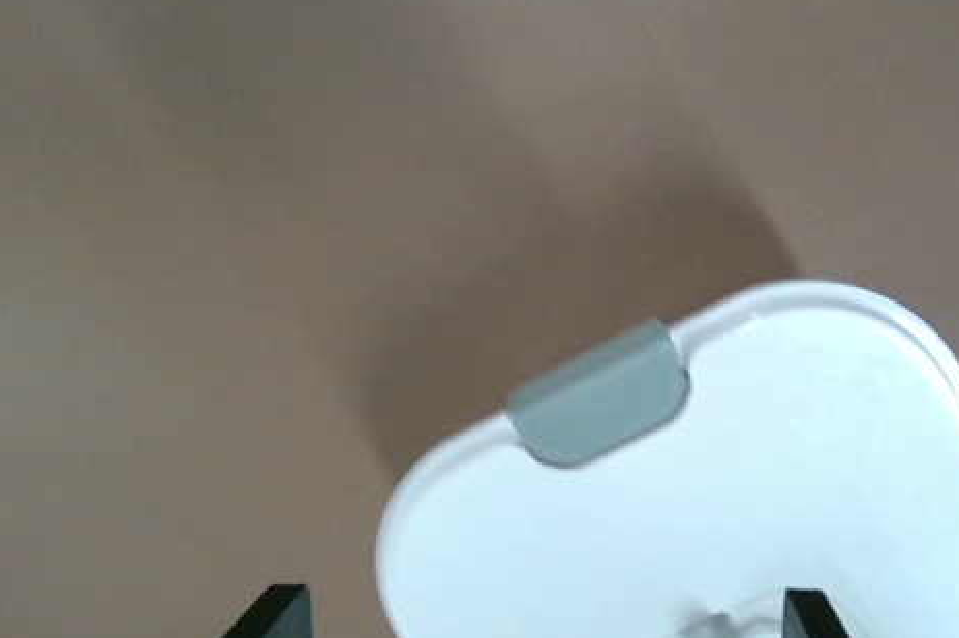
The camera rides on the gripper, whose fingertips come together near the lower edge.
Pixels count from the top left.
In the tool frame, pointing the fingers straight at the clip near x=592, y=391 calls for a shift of 8 millimetres right and 30 millimetres up.
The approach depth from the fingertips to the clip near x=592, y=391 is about 119 millimetres.
